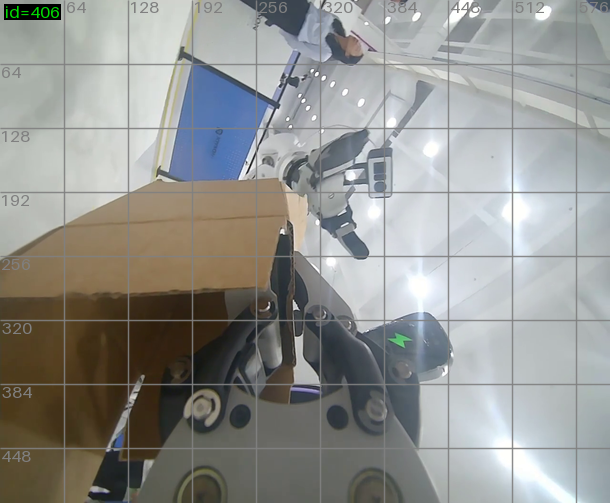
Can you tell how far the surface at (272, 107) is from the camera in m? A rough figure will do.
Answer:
2.7 m.
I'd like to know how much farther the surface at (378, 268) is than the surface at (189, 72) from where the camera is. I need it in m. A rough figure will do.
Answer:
2.4 m.
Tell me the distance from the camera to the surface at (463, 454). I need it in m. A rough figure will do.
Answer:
3.1 m.
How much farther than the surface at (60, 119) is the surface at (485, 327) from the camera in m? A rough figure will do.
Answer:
3.1 m.
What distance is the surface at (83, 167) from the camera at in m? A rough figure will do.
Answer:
0.3 m.
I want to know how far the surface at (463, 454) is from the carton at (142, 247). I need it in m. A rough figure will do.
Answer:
4.9 m.
